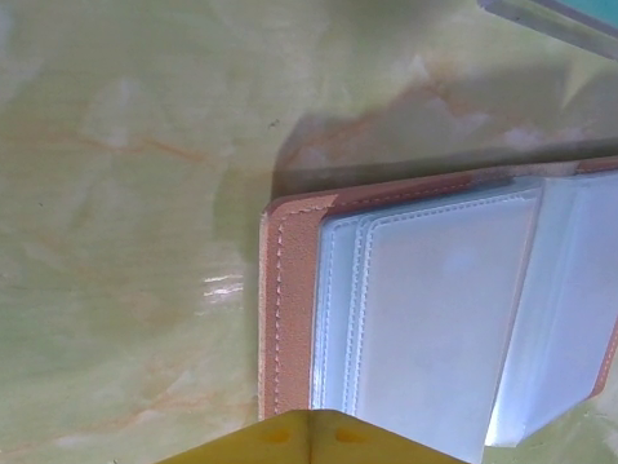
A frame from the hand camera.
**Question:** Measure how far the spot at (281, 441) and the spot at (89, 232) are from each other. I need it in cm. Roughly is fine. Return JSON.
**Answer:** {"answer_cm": 5}

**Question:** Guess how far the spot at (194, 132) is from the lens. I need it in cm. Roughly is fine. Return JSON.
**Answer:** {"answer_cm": 9}

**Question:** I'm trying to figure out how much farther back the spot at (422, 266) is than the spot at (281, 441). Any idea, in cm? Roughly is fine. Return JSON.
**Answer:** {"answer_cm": 4}

